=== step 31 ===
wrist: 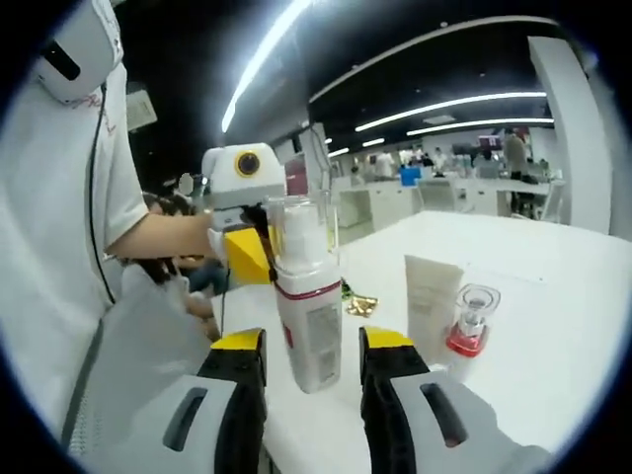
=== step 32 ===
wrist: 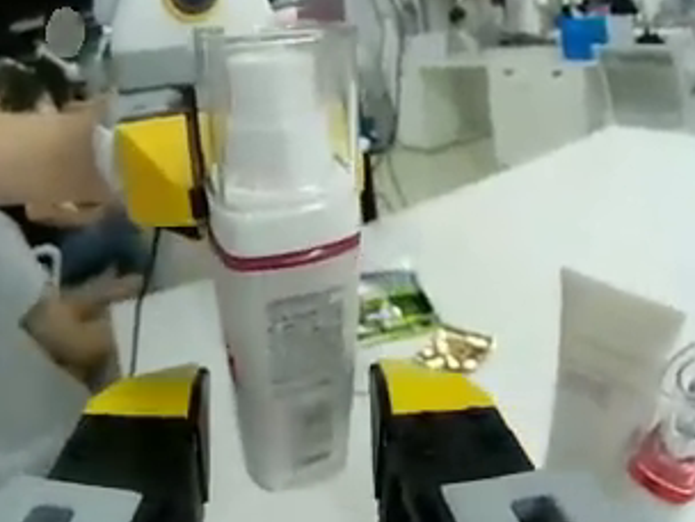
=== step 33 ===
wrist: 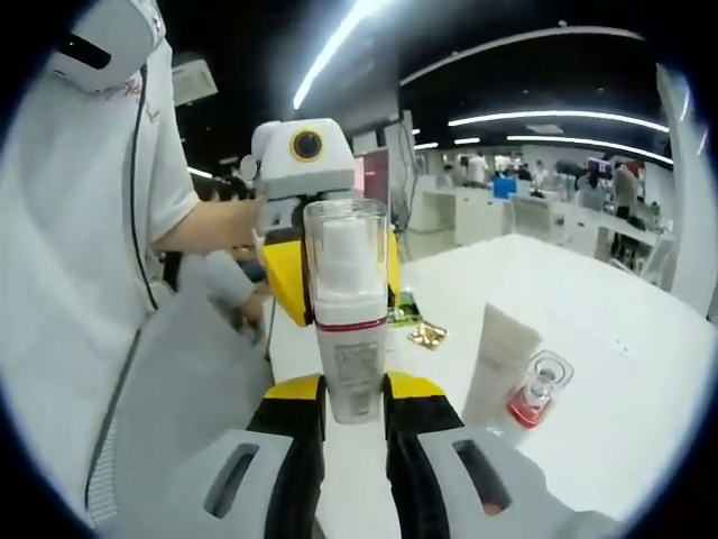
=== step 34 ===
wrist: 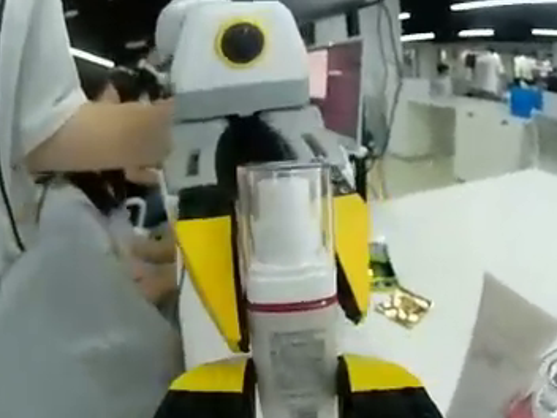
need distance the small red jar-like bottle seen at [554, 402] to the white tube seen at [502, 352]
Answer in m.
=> 0.05
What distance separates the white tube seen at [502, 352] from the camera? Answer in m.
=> 0.15
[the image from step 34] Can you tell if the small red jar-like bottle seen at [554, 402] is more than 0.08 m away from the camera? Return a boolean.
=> true
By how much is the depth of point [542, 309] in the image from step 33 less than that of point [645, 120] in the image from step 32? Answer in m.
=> 1.27
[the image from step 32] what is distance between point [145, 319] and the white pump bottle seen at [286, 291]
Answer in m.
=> 0.56
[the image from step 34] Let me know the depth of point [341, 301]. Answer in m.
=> 0.11
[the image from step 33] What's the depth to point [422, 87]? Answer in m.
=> 3.01
